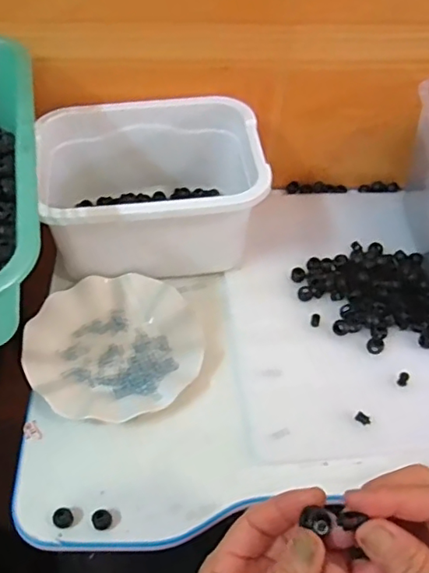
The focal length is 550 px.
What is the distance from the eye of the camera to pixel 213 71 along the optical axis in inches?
26.67

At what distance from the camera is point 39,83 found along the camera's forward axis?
0.697 m

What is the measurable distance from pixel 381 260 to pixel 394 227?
0.083 m

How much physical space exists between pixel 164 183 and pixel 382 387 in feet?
1.247

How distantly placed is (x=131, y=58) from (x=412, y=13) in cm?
33.6

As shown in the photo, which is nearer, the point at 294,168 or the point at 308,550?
the point at 308,550

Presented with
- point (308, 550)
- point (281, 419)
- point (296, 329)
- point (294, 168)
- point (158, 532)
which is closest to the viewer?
point (308, 550)

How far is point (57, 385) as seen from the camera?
52.4 centimetres

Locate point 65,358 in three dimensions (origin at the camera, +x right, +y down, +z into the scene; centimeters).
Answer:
(-15.7, 7.7, 55.7)

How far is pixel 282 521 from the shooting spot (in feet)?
0.978

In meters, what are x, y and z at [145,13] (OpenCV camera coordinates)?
(-0.077, -0.293, 0.644)

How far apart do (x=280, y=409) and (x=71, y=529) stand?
0.742 feet

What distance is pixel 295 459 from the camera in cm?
50.2

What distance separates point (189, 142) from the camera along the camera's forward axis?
699 mm

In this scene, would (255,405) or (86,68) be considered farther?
(86,68)

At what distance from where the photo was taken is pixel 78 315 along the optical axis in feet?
1.945

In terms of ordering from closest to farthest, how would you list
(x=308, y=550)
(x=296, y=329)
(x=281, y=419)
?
1. (x=308, y=550)
2. (x=281, y=419)
3. (x=296, y=329)

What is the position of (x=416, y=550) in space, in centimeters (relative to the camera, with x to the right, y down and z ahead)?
(9.9, 13.0, 25.9)

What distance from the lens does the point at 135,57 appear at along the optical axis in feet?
2.228

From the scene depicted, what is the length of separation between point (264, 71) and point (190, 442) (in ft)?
1.397

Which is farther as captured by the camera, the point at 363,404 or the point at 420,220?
the point at 420,220

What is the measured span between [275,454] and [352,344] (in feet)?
0.508

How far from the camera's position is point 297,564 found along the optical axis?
268mm
